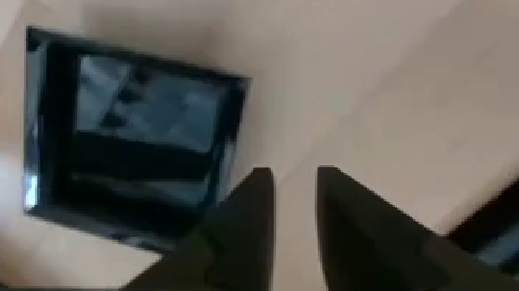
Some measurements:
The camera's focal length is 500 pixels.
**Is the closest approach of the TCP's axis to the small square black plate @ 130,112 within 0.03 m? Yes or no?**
No

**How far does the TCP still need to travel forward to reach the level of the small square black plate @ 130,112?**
Projected onto the approach axis, the distance from the fingertips to the small square black plate @ 130,112 comes to 0.04 m.

